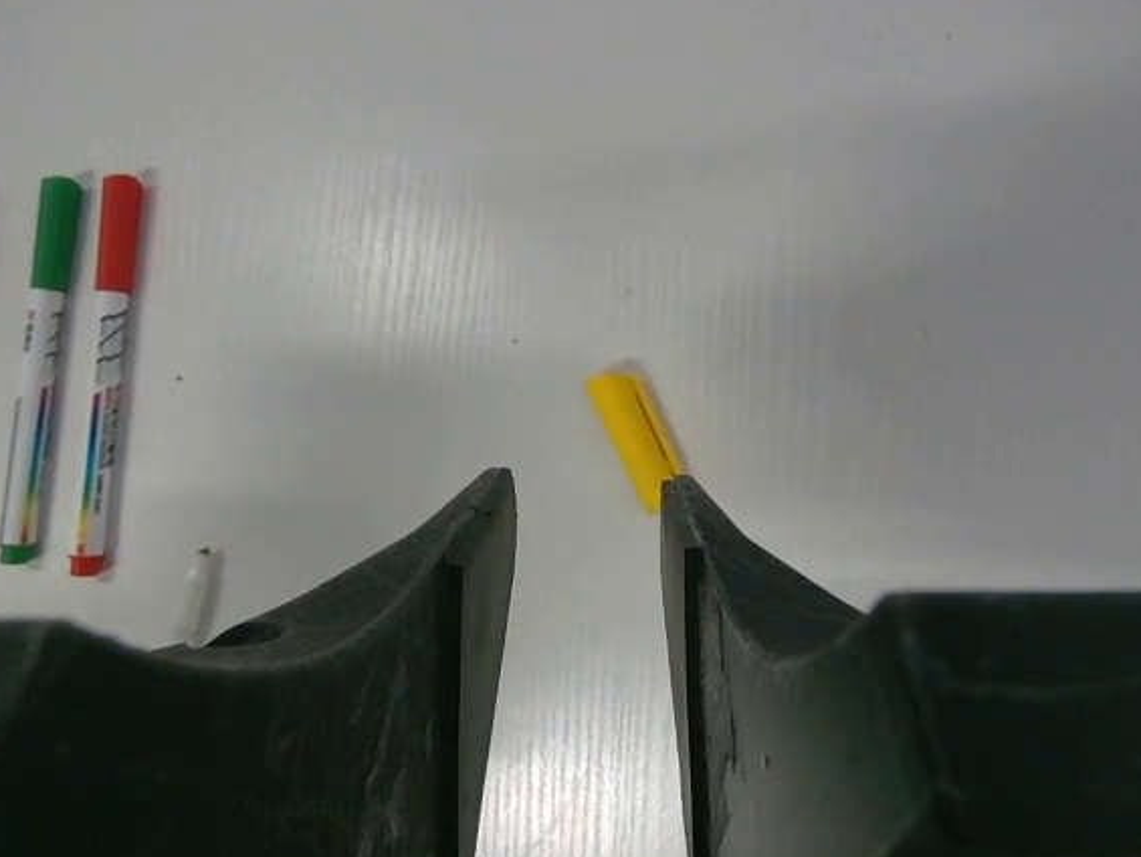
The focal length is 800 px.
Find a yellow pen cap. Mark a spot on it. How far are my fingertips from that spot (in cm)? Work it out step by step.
Where the fingertips would meet: pixel (602, 480), depth ≈ 14.9 cm
Yellow pen cap: pixel (635, 437), depth ≈ 22.0 cm
Forward = object depth - fingertip depth = 22.0 - 14.9 = 7.1 cm
Right of the fingertips ≈ 0.7 cm
Down from the fingertips ≈ -0.4 cm
Straight-line distance = √(forward² + right² + down²) = √(7.1² + 0.7² + (-0.4)²) = 7.1 cm
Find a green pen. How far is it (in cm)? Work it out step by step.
Location: (39, 376)
Opposite edges: (15, 564), (63, 177)
Span in pixels = √((63 - 15)² + (564 - 177)²) = 390 px
Actual span ≈ 14.2 cm
Distance = focal length × actual span / span in pixels = 800 × 14.2 / 390 = 29.1 cm
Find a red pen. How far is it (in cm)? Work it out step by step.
Location: (104, 387)
Opposite edges: (89, 575), (125, 175)
Span in pixels = √((125 - 89)² + (575 - 175)²) = 402 px
Actual span ≈ 14.2 cm
Distance = focal length × actual span / span in pixels = 800 × 14.2 / 402 = 28.3 cm
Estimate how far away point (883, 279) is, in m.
0.21
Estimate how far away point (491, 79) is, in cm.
25.1
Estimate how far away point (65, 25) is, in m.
0.30
